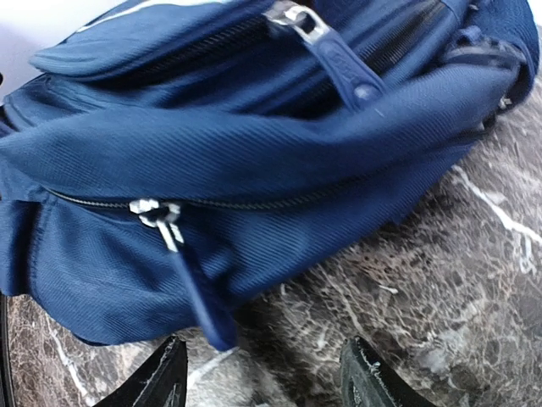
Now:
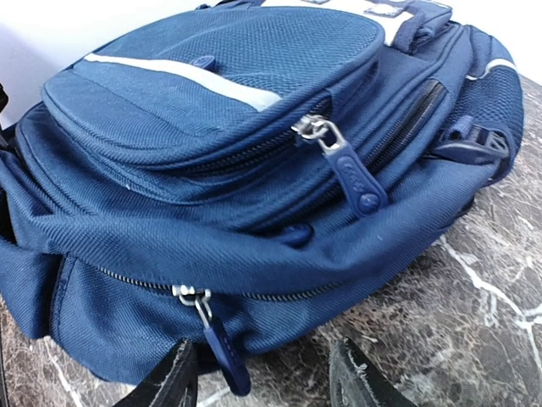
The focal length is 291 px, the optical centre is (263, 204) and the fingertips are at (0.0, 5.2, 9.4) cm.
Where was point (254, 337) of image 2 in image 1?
[239, 275]
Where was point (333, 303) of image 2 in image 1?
[338, 230]
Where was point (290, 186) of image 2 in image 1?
[268, 81]
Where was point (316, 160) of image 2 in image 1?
[297, 57]
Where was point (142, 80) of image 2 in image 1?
[121, 22]
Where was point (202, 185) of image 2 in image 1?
[168, 87]
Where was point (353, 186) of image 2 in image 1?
[344, 75]
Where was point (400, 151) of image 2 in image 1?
[402, 56]
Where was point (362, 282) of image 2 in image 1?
[373, 202]
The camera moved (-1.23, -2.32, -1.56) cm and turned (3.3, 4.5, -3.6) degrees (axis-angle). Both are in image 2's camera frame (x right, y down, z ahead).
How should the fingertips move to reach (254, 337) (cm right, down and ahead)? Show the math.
Same point in image 1: (239, 275)
Lens distortion: too large to triangulate
Depth by eye ≈ 10.1 cm
Right of the camera ≈ -0.3 cm
Down from the camera ≈ 5.0 cm
From the fingertips = (right, down, depth) - fingertips = (-0.3, 5.0, 10.1) - (0.0, 5.2, 9.4) = (-0.3, -0.2, 0.7) cm
Between the fingers? maybe
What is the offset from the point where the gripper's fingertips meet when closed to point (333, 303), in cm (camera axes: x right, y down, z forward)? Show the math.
Same point in image 1: (338, 230)
Lens distortion: too large to triangulate
Depth by eye ≈ 10.3 cm
Right of the camera ≈ 2.6 cm
Down from the camera ≈ 3.7 cm
From the fingertips = (right, down, depth) - fingertips = (2.6, 3.7, 10.3) - (0.0, 5.2, 9.4) = (2.6, -1.5, 0.9) cm
Between the fingers? maybe
